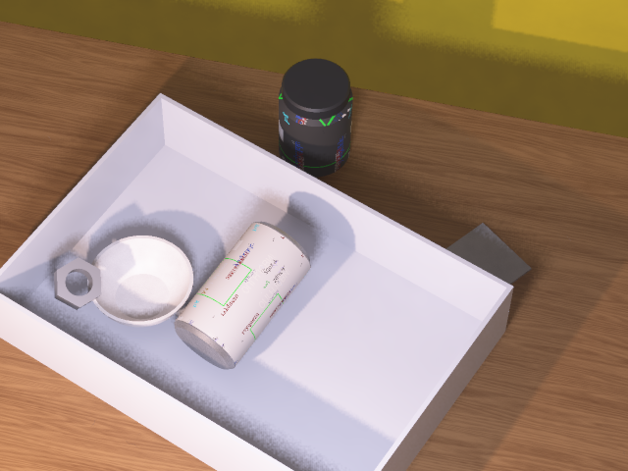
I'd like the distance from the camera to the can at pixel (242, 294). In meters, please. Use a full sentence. The can at pixel (242, 294) is at a depth of 1.67 metres.
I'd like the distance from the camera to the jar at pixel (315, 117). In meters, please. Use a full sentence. The jar at pixel (315, 117) is at a depth of 1.76 metres.
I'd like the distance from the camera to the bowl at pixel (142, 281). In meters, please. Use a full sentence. The bowl at pixel (142, 281) is at a depth of 1.76 metres.
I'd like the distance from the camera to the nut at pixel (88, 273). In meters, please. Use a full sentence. The nut at pixel (88, 273) is at a depth of 1.70 metres.
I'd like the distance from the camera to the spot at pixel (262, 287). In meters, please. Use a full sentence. The spot at pixel (262, 287) is at a depth of 1.68 metres.
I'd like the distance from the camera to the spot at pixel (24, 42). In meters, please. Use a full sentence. The spot at pixel (24, 42) is at a depth of 1.92 metres.
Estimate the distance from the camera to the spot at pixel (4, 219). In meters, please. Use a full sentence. The distance from the camera to the spot at pixel (4, 219) comes out to 1.80 metres.
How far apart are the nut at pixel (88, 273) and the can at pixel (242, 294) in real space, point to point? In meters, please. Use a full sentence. The segment joining the nut at pixel (88, 273) and the can at pixel (242, 294) has a length of 0.14 metres.
